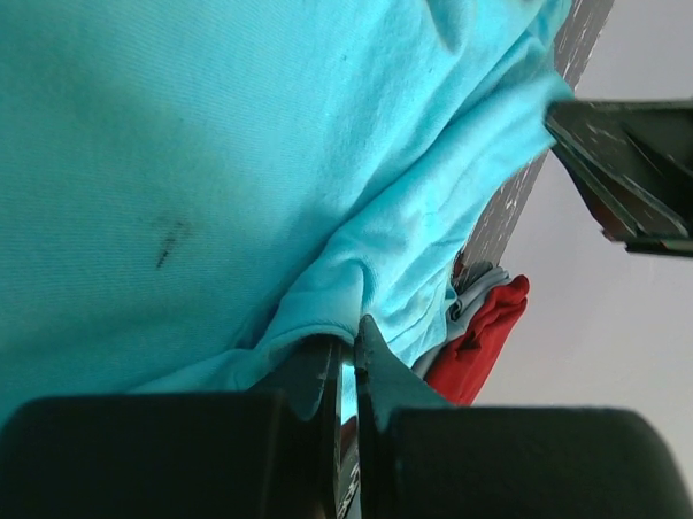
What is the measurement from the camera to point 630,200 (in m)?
0.20

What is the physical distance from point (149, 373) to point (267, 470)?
0.256 ft

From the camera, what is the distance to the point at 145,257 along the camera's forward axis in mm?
87

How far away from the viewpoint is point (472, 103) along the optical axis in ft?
0.58

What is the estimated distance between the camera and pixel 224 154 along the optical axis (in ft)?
0.30

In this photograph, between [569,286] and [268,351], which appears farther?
[569,286]

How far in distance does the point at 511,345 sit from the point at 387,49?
1.814ft

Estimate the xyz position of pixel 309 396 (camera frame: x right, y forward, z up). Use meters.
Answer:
(-0.006, 0.078, -0.024)

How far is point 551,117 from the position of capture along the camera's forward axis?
0.639 ft

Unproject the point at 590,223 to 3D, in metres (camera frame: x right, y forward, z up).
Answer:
(0.286, 0.517, 0.042)

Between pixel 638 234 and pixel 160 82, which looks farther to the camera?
pixel 638 234

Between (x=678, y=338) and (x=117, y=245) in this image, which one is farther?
(x=678, y=338)

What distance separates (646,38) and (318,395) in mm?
564

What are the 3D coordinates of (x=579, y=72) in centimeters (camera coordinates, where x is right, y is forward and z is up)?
(22.8, 43.1, 18.3)

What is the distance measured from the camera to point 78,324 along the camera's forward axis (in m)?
0.08

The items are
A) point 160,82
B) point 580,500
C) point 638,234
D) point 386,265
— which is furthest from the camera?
point 638,234

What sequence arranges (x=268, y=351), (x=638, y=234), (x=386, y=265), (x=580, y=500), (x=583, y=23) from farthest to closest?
(x=583, y=23), (x=638, y=234), (x=386, y=265), (x=268, y=351), (x=580, y=500)

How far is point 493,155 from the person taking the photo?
0.626 ft

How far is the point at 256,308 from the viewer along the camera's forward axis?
0.12 m

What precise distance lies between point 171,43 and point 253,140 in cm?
2.8

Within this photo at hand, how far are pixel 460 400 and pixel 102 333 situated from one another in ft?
1.25

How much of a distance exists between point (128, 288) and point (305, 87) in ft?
0.19

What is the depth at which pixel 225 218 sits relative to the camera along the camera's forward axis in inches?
3.97
